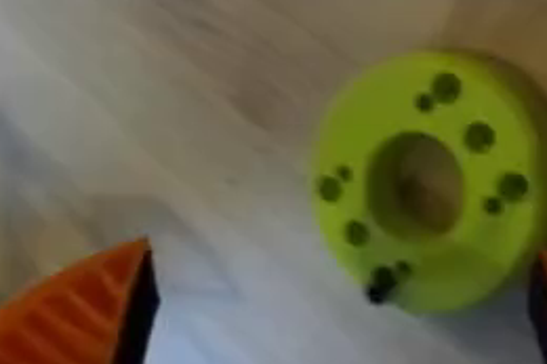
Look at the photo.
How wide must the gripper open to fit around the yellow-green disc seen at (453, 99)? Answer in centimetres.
About 8.9 centimetres

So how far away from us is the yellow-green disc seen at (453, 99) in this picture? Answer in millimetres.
About 243 millimetres

